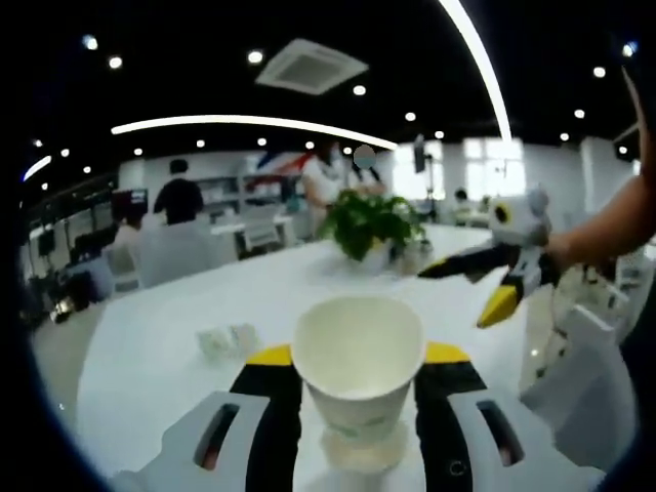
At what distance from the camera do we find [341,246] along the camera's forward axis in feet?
2.724

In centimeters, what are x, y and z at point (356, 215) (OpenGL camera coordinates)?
(2.0, 11.9, -70.9)

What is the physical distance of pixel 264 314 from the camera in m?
0.537

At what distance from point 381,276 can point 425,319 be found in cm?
31.3

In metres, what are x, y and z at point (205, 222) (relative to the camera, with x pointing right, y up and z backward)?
(-0.741, 0.151, -0.936)

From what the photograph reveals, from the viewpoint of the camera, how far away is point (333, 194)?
170.2cm

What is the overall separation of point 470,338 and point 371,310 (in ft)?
1.270

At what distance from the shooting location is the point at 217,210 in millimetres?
4364

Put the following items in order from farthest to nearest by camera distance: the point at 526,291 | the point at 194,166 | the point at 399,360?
the point at 194,166, the point at 526,291, the point at 399,360

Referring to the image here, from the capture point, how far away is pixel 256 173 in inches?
196.01

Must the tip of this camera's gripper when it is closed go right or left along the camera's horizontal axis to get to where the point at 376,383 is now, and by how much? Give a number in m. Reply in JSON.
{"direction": "right", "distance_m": 0.020}

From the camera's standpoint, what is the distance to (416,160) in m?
2.143

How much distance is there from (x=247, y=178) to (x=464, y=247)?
522.5cm

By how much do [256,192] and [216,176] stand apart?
44.90 inches

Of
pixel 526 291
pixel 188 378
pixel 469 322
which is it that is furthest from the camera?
pixel 469 322

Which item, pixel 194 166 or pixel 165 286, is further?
pixel 194 166

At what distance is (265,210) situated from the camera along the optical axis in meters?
2.987

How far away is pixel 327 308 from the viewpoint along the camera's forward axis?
0.113 metres

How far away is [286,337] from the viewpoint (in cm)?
44.0

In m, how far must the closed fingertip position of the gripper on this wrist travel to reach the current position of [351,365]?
0.021

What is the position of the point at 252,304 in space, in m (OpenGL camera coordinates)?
(-0.288, -0.155, -0.587)

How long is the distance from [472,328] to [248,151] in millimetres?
5976

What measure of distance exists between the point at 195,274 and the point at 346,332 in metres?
1.077

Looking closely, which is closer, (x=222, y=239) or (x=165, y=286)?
(x=165, y=286)

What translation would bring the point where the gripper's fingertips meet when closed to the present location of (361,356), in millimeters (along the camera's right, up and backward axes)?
(9, -14, 0)

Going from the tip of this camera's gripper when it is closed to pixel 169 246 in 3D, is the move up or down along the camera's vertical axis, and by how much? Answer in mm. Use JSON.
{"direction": "up", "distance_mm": 79}

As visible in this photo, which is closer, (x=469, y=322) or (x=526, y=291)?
(x=526, y=291)
